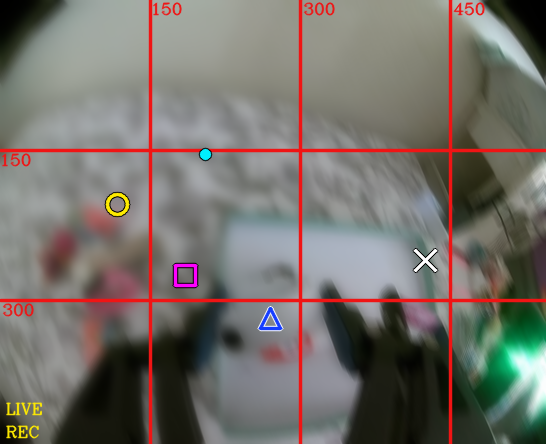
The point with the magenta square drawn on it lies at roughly 21.2 cm from the camera.
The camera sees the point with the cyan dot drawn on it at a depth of 28.5 cm.
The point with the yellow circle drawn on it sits 22.5 cm from the camera.
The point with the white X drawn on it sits 26.2 cm from the camera.
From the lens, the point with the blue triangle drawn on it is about 8.2 cm away.
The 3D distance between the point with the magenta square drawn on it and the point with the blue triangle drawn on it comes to 16.0 cm.
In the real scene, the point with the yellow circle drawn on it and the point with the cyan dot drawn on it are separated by 14.7 cm, point to point.
